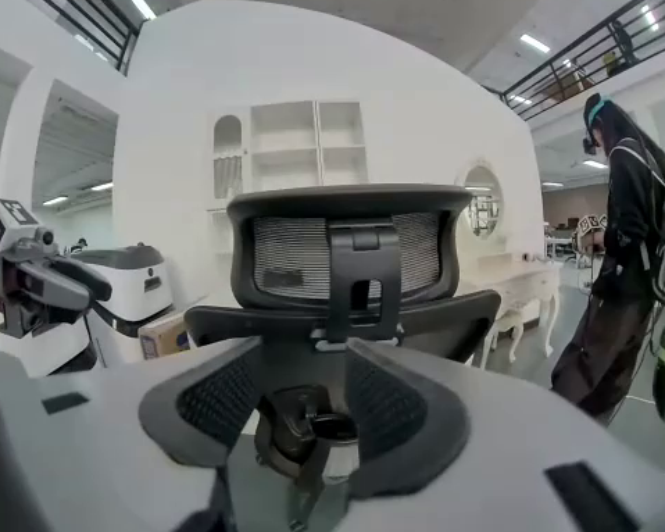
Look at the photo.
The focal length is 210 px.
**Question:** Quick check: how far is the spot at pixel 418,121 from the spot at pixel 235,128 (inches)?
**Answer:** roughly 51.2 inches

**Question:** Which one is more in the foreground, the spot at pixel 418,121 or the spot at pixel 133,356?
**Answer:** Looks like the spot at pixel 133,356.

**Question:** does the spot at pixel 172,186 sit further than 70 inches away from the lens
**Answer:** Nope

